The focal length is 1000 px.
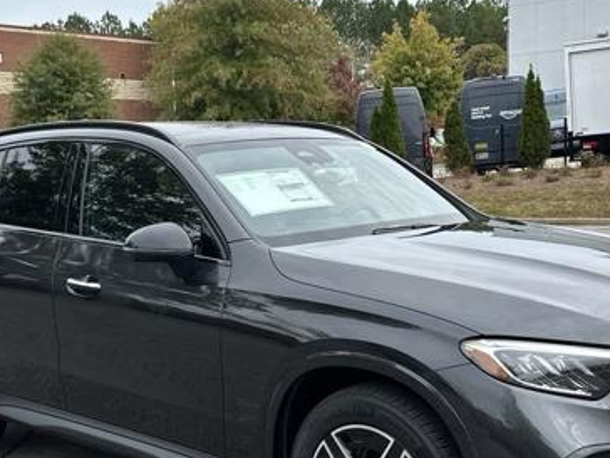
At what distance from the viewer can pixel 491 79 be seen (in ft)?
96.4

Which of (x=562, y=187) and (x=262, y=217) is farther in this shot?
(x=562, y=187)

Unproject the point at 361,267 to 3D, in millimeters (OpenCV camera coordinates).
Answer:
(195, 134, 3441)

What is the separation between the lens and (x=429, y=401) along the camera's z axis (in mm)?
3050

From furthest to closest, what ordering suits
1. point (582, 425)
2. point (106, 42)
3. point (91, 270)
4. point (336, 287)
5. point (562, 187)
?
point (106, 42)
point (562, 187)
point (91, 270)
point (336, 287)
point (582, 425)

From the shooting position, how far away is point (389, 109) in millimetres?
25216

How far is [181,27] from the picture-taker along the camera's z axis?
29.8m

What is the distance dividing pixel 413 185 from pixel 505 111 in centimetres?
2413

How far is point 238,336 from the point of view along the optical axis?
3.61 m

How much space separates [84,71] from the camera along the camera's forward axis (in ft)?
156

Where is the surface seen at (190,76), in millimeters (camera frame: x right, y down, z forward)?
(-3388, -4498, 29751)

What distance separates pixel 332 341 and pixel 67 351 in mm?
1527

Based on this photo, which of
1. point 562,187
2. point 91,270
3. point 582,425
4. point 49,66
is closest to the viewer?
point 582,425

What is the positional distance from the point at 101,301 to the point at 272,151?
991 mm

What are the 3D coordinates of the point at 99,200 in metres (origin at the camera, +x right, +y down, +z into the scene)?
(-0.90, -0.12, 4.40)

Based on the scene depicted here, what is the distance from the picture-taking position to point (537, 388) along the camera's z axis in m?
2.91

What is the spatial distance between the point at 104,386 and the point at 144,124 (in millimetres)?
1147

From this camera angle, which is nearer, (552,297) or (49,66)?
(552,297)

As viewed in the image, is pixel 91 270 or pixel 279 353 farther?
pixel 91 270

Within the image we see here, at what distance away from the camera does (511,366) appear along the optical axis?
2947 mm

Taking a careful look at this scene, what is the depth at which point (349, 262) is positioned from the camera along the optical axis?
11.5 ft

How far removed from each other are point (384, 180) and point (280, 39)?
25729 millimetres

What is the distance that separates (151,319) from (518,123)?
990 inches
